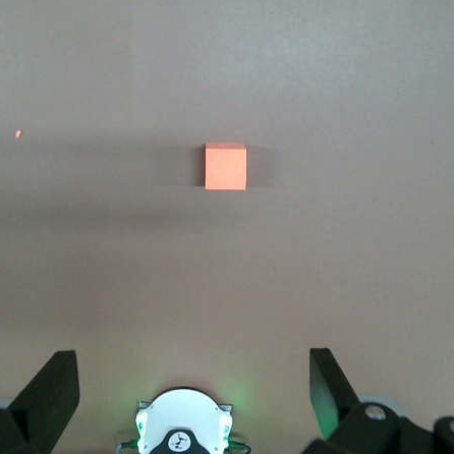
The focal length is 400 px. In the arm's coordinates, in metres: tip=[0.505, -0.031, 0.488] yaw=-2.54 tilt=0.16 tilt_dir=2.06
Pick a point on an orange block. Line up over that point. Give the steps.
Orange block: pixel (225, 165)
Where the gripper would land: (215, 171)
Error right in the picture: about 0.015 m
Error up in the picture: about 0.009 m
Picture right, in the arm's axes = (cos(yaw), sin(yaw)) = (cos(-2.54), sin(-2.54)) = (-0.824, -0.566)
Picture up, in the arm's axes = (-sin(yaw), cos(yaw)) = (0.566, -0.824)
Move = error right * picture right + error up * picture up = 0.015 * (-0.824, -0.566) + 0.009 * (0.566, -0.824) = (-0.007, -0.016) m
New position = tip + move = (0.505, -0.031) + (-0.007, -0.016) = (0.498, -0.047) m
Length of the move = sqrt((-0.007)^2 + (-0.016)^2) = 0.017 m
Lined up before moving (within 0.02 m)? 0.017 < 0.02, so yes
